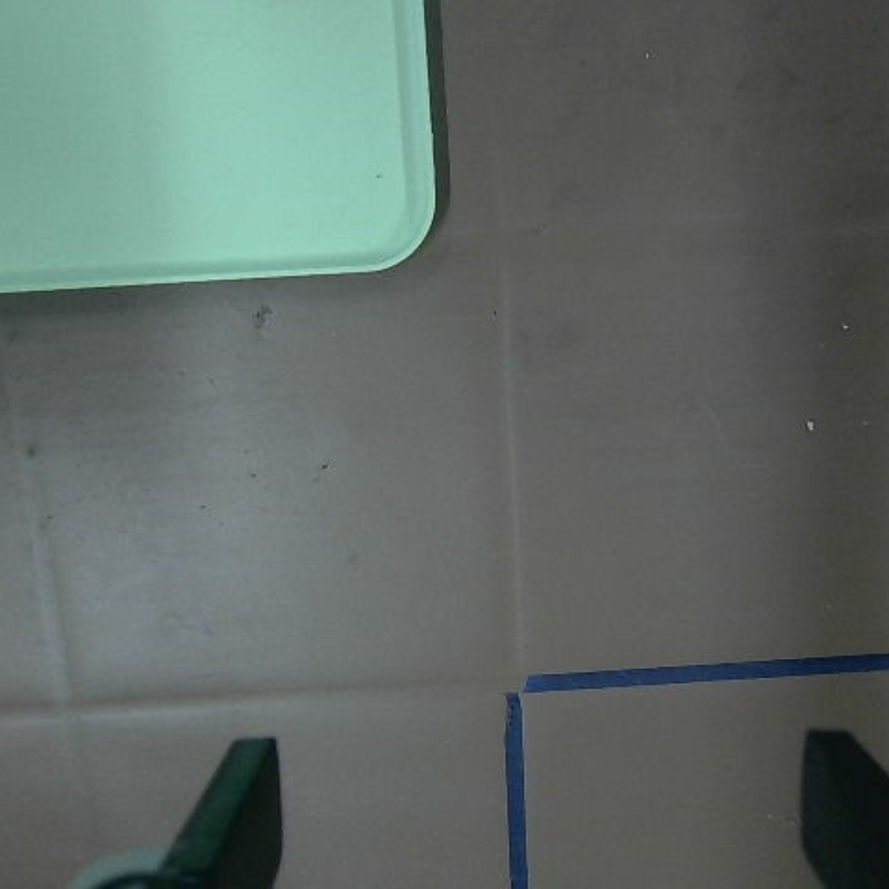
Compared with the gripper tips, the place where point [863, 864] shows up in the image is lower.
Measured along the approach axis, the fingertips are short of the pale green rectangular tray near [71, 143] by 0.27 m.
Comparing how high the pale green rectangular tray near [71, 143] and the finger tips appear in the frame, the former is higher.
